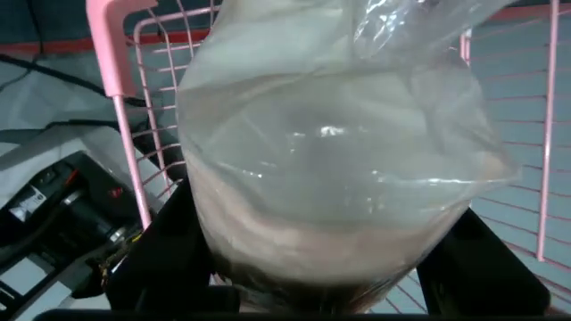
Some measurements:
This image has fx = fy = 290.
[request] If I drew a straight line from pixel (98, 131) to pixel (49, 171), how long would it be? (in mm) Leave out the unit.
[reply] 189
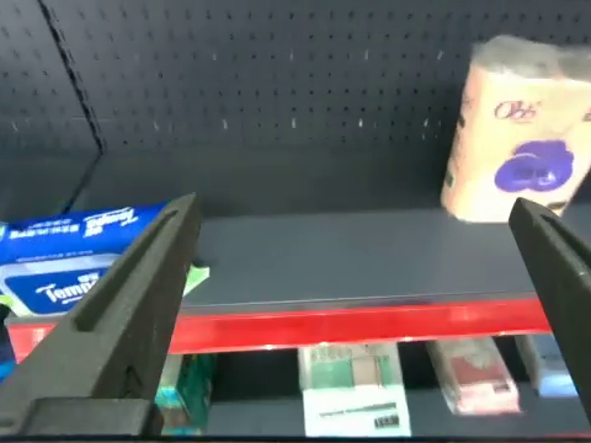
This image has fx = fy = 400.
[request] If I drew a straight line from the blue packet located at (52, 254) to pixel (511, 300), how long would it be? (in mm) Leave out the unit.
[reply] 424
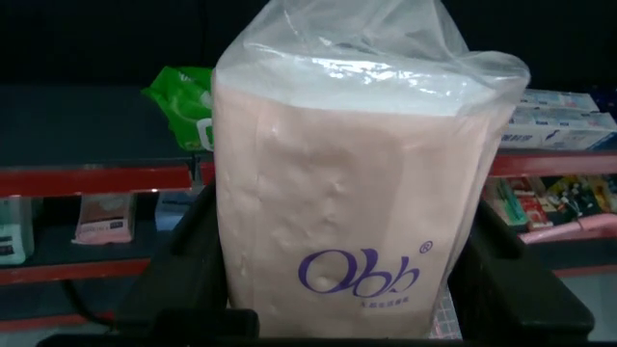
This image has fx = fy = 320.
[request] If I drew a straight line from pixel (473, 30) to pixel (174, 97), how long would it be? (in mm) Leave out the unit.
[reply] 634
